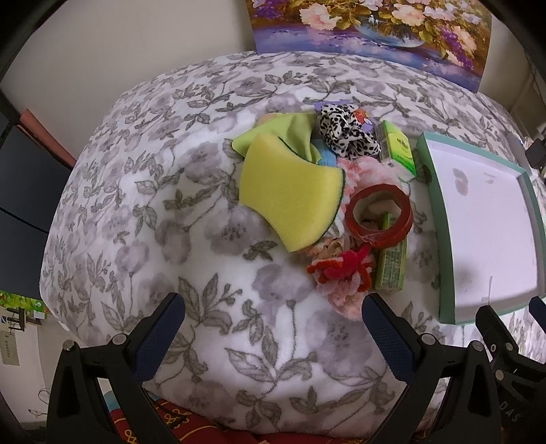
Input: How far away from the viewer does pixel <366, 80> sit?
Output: 259 millimetres.
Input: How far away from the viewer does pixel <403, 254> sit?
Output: 144 millimetres.
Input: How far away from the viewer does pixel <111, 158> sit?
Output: 325 millimetres.
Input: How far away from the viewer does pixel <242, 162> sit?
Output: 253 millimetres.
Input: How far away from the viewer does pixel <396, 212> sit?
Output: 159 millimetres.
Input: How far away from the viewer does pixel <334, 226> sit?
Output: 172 millimetres.
